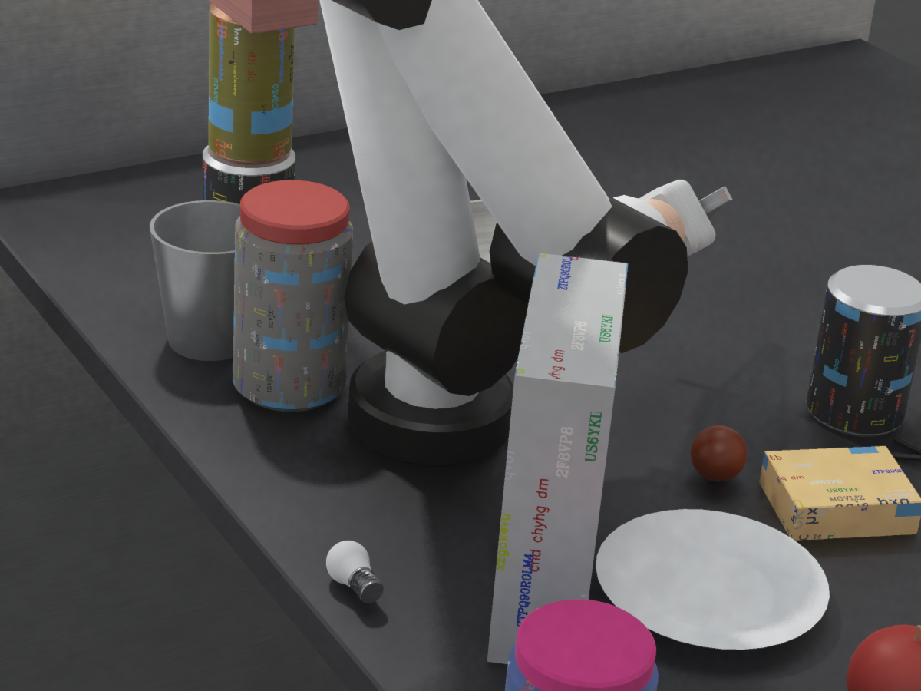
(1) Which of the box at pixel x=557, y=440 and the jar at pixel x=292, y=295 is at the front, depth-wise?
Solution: the box
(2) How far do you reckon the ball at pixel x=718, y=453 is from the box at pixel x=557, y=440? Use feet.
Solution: approx. 0.9 feet
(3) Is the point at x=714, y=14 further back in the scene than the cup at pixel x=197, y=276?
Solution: yes
